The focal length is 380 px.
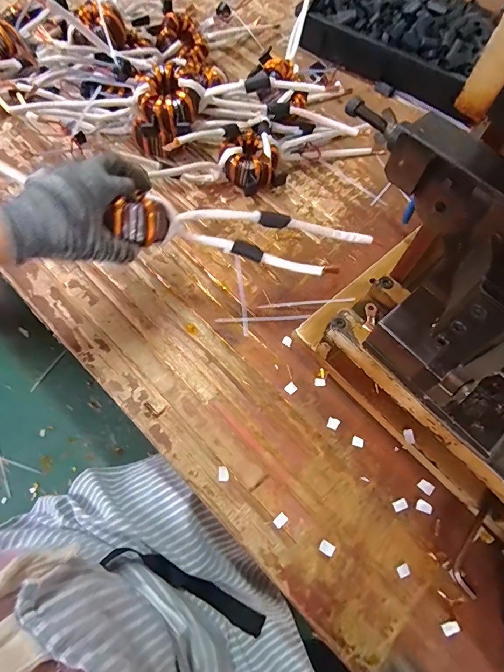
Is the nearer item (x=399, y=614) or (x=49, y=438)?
(x=399, y=614)

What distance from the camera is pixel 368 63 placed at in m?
0.65

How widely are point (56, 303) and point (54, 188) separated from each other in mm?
163

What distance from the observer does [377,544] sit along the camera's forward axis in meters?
0.36

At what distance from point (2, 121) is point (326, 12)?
1.812ft

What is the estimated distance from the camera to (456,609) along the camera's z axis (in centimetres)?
33.6

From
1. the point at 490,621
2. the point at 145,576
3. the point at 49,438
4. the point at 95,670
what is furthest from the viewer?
the point at 49,438

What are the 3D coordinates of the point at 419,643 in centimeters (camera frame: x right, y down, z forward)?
(14.0, 25.6, 32.4)

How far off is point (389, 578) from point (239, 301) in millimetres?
313

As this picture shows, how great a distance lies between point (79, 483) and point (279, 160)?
0.51 m

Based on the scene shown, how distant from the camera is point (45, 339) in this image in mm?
1104

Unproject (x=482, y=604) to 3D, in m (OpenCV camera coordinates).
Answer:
(0.201, 0.234, 0.338)

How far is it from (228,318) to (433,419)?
23.7 cm

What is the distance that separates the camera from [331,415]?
0.41m

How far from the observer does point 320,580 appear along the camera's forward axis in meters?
0.34

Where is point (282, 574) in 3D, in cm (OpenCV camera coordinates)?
(2.7, 21.1, 34.1)

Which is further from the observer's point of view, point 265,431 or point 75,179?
point 265,431

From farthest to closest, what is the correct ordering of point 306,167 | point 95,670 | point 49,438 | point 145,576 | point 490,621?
point 49,438, point 306,167, point 145,576, point 490,621, point 95,670

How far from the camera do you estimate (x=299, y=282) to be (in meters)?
0.48

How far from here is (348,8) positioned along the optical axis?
2.070 ft

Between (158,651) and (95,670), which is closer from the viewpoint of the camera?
(95,670)

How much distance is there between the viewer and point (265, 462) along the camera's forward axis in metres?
0.38

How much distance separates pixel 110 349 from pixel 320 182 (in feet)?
1.23
